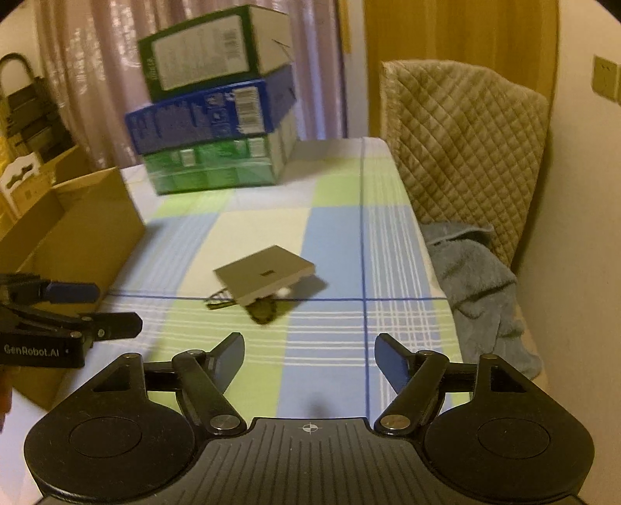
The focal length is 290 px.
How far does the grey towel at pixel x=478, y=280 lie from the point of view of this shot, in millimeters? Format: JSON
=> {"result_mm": 539}
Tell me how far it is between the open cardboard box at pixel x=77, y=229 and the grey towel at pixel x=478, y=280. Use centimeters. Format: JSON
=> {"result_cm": 70.6}
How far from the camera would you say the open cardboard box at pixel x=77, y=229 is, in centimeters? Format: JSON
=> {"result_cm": 28.3}
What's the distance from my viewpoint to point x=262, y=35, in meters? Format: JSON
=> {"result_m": 0.334}
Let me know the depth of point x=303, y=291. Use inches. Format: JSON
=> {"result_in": 12.4}
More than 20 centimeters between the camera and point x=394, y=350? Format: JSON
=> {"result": false}
